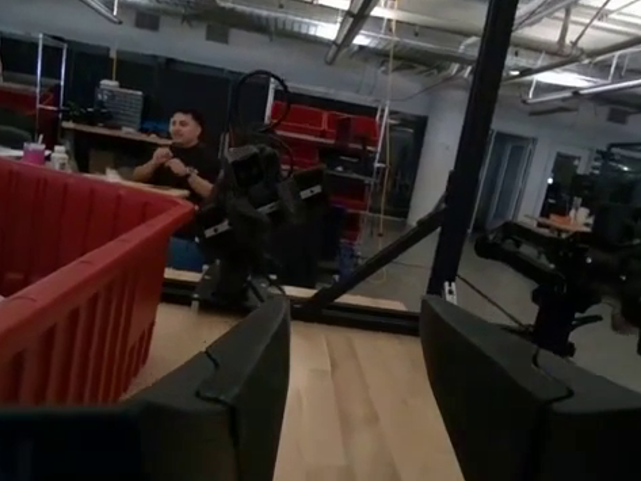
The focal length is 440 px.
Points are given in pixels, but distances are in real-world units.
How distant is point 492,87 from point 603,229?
12.23 inches

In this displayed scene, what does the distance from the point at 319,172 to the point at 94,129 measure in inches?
157.48

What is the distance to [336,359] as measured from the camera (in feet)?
2.13

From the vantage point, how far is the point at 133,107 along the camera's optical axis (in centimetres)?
417.2

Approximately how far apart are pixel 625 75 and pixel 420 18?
2.46 metres

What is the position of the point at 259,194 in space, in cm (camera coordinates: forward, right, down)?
(59.7, -8.3, -6.3)

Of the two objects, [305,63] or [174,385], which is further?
[305,63]

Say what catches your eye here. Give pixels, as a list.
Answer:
- seated person (182, 148)

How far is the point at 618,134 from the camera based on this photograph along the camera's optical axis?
209.33 inches

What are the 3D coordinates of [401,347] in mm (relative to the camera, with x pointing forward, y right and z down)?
(735, 136, 179)

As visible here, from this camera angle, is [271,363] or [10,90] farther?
[10,90]

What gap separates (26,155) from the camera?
1.85 m

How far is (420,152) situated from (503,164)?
1.10 meters

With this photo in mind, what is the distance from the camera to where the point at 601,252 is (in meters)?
0.74

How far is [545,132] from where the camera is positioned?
5.39 metres

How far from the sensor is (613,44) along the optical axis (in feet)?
14.12

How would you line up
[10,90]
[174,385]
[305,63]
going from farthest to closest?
[305,63], [10,90], [174,385]

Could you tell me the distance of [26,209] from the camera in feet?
1.75
